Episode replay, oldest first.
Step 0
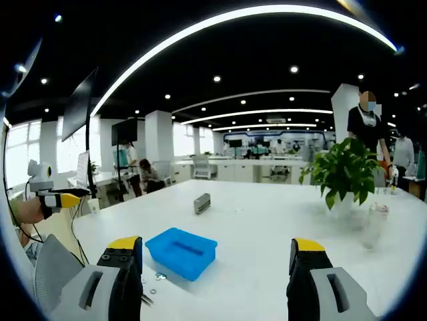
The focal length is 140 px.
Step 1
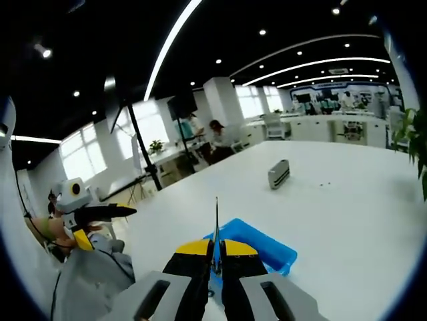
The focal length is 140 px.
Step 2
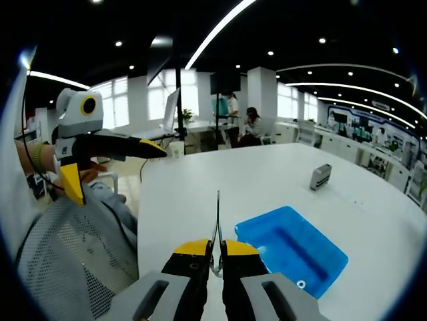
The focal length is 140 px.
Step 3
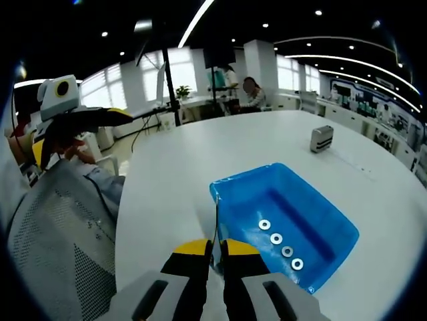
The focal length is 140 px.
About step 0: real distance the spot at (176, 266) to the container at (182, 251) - 0.1 m
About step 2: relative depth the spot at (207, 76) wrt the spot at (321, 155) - 3.1 m
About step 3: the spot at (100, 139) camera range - 2.9 m
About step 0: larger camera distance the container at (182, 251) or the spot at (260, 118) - the spot at (260, 118)
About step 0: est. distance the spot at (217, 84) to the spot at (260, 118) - 2.9 m
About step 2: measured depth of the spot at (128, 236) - 0.2 m
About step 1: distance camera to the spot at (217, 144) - 2.4 m
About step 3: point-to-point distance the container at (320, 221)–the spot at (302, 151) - 0.3 m
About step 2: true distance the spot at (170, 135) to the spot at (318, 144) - 2.9 m
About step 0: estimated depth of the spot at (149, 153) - 4.1 m
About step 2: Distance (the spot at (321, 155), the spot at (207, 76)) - 4.4 m
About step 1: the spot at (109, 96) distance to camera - 0.6 m
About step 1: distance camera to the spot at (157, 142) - 2.9 m
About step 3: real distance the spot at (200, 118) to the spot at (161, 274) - 2.8 m
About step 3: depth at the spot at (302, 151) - 0.3 m
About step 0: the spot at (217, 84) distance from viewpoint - 3.0 m
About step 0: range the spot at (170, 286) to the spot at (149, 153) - 4.5 m
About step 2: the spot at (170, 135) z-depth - 0.7 m
